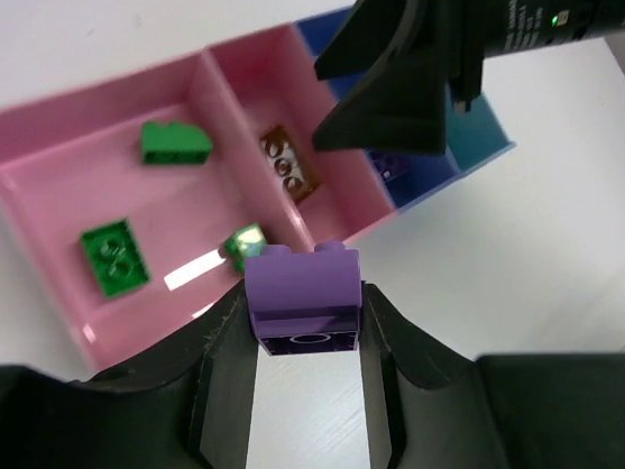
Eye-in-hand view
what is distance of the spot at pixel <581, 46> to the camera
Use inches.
22.8 inches
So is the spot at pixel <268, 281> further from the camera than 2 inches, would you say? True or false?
true
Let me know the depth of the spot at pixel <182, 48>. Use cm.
37.0 centimeters
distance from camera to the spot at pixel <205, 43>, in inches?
14.9 inches
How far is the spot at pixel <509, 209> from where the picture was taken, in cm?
46.9 centimeters
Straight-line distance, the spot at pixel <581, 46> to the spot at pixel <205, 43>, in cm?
50.7 centimeters
